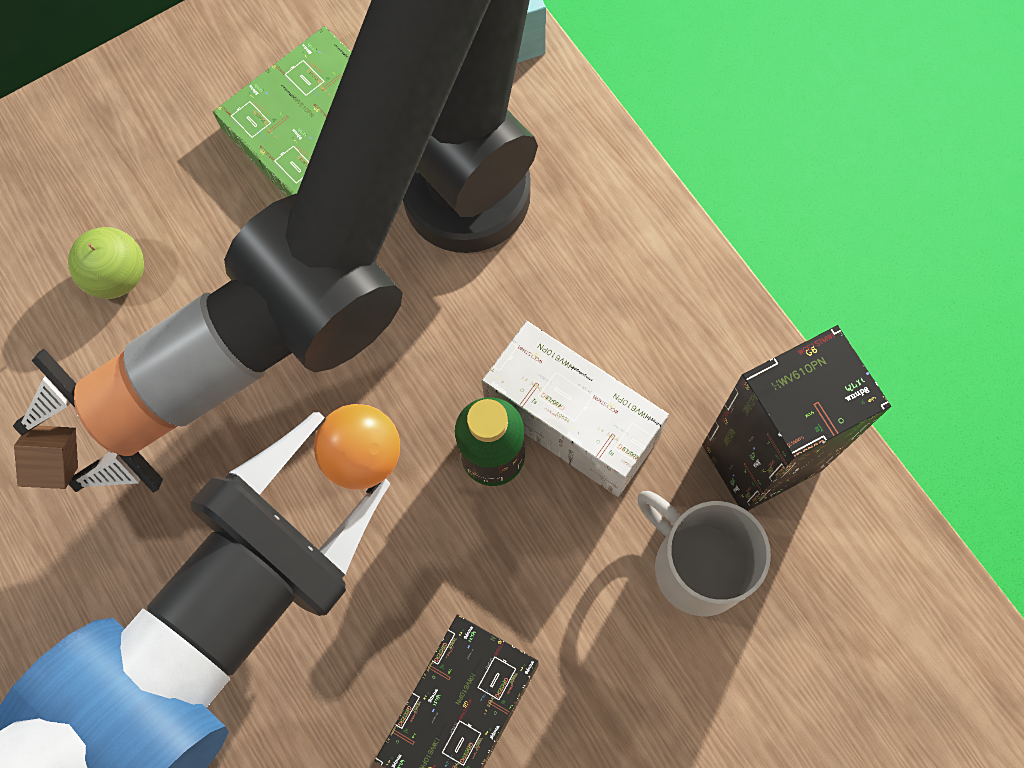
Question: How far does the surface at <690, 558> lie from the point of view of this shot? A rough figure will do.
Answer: Close to 90 cm.

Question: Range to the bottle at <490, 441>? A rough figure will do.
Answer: That's 84 cm.

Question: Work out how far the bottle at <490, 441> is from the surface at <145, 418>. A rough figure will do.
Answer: I'd say 25 cm.

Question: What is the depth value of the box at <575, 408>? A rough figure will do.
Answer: 87 cm.

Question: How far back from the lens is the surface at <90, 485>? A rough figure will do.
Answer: The depth is 85 cm.

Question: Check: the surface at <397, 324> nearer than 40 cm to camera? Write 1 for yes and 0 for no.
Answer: 0

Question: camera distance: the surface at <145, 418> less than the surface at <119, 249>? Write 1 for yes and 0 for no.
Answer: 1

